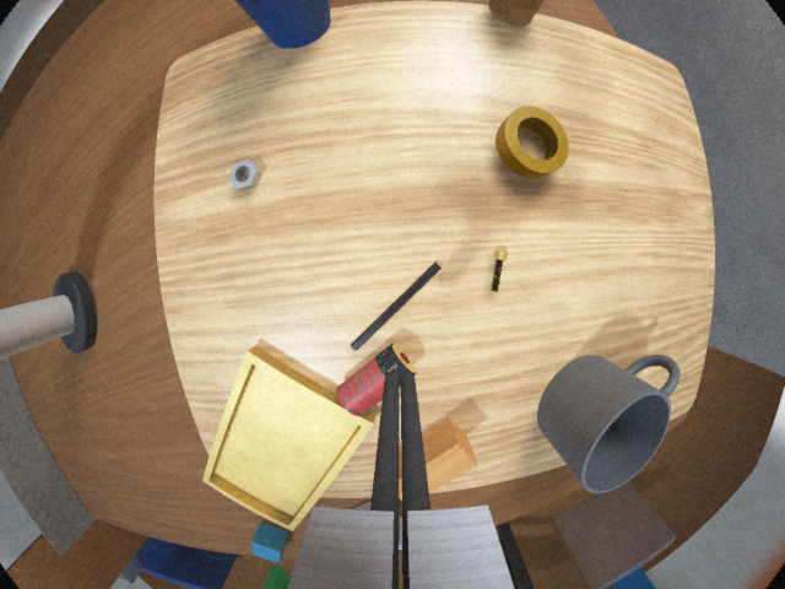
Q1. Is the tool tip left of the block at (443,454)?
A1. Yes

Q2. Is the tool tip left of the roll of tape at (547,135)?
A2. Yes

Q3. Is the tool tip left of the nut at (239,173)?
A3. No

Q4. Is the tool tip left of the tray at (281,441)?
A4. No

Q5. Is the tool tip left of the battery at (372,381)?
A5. No

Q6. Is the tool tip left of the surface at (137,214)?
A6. No

